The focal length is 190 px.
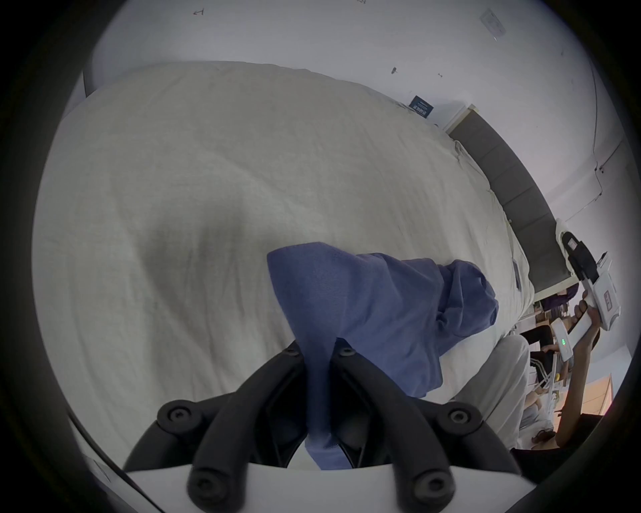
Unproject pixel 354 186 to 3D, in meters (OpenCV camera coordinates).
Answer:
(0.052, -0.111, 0.282)

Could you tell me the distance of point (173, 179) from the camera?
0.173 metres

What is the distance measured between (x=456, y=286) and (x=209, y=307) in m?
0.328

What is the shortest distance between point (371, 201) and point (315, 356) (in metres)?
0.253

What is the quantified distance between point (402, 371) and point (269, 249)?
211 mm

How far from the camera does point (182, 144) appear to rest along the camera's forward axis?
0.634 feet

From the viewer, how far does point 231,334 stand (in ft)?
0.486

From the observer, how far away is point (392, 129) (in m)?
0.481

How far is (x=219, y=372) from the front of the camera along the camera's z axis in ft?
0.430

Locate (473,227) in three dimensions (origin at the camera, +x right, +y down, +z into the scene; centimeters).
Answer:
(46.4, -9.0, 44.9)

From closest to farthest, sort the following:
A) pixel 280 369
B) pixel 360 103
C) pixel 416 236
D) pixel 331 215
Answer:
pixel 280 369, pixel 331 215, pixel 416 236, pixel 360 103

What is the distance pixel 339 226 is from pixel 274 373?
19.6cm

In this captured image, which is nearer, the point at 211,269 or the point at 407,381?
the point at 211,269

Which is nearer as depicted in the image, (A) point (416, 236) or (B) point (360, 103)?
(A) point (416, 236)

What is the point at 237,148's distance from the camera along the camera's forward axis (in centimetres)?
22.4

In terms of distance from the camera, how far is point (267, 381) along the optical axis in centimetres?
6.4

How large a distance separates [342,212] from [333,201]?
2.0 cm

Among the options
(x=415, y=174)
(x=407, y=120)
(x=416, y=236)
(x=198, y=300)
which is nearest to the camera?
(x=198, y=300)

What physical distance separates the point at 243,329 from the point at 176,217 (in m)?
0.139

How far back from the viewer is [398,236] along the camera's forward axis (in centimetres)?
28.0

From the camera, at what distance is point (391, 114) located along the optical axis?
57.1 cm

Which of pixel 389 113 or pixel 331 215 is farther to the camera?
pixel 389 113

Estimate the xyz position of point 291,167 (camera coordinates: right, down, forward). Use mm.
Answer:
(-41, -127, 247)
